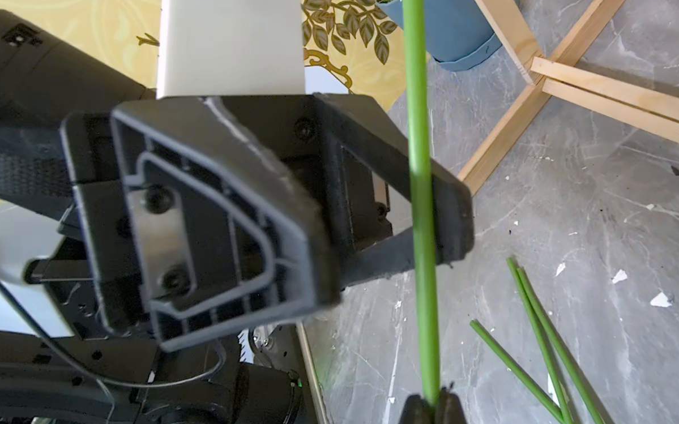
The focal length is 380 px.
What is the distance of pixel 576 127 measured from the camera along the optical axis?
0.309m

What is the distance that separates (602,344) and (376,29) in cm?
50.9

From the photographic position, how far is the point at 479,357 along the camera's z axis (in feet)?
0.961

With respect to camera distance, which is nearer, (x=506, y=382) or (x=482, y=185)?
(x=506, y=382)

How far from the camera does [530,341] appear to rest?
0.267 metres

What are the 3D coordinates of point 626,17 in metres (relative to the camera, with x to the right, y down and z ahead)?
(0.277, -0.177, 0.315)

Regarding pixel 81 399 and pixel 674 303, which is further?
pixel 81 399

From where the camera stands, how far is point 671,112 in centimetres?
21.0

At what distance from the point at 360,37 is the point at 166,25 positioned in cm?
49.7

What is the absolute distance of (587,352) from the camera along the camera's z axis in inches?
9.16

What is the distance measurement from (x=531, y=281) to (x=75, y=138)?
28.6 cm

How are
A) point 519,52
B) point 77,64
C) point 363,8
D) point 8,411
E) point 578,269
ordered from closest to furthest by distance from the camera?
point 77,64 < point 578,269 < point 519,52 < point 8,411 < point 363,8

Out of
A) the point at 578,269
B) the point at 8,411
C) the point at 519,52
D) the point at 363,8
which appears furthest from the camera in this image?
the point at 363,8

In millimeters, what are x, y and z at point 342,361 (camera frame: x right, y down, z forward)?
(8, 146, 415)

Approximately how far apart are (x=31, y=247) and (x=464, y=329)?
283mm

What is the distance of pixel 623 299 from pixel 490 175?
169 mm

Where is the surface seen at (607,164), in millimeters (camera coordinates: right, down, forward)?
(218, -36, 272)

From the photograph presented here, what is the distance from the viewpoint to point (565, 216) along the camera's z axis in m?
0.283

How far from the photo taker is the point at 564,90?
0.313 m

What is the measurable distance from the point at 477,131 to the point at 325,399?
0.311 m

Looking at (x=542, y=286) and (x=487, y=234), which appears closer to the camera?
(x=542, y=286)

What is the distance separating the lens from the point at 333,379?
413 mm

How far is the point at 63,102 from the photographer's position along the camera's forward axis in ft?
0.594
